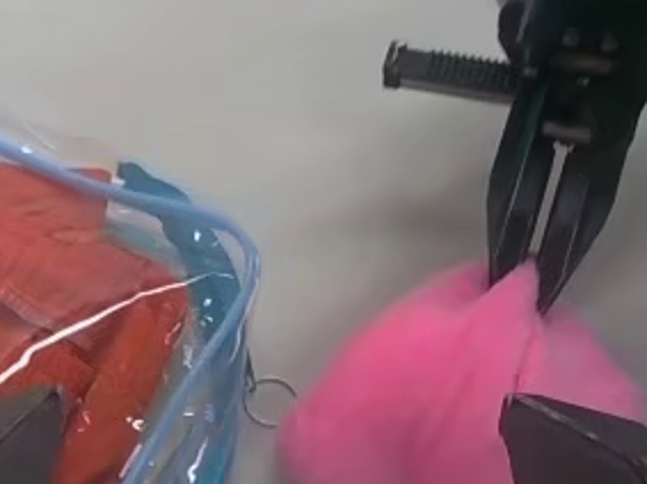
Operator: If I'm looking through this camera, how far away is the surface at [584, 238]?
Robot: Approximately 272 millimetres.
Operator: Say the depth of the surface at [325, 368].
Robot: Approximately 275 millimetres.
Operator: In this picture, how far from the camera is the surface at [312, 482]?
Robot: Approximately 249 millimetres.
